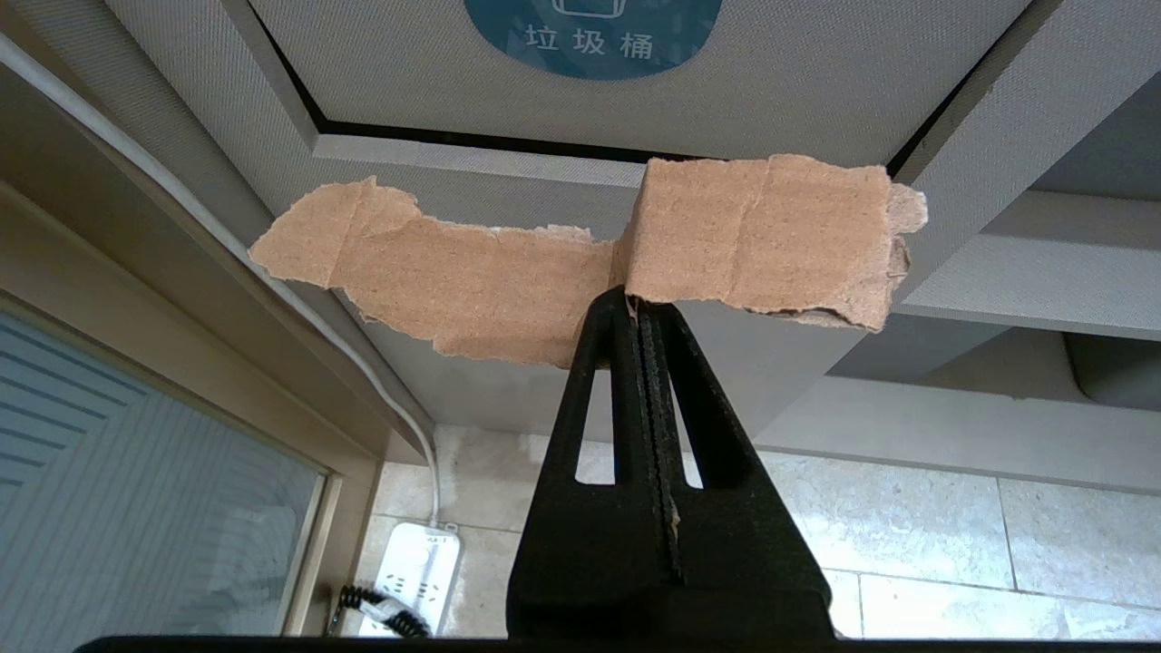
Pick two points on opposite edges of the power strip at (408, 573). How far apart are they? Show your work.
Actual span ≈ 9.2 cm
Endpoints: (381, 566), (452, 585)
Span in pixels = √((452 - 381)² + (585 - 566)²) = 73 px
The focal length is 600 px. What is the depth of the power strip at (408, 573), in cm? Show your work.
Depth = focal length × actual span / span in pixels = 600 × 9.2 / 73 = 75.6 cm
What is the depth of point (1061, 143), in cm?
23.2
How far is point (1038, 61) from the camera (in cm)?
20.5
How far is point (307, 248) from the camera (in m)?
0.131
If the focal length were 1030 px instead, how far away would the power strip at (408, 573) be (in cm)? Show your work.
Depth = focal length × actual span / span in pixels = 1030 × 9.2 / 73 = 129.8 cm
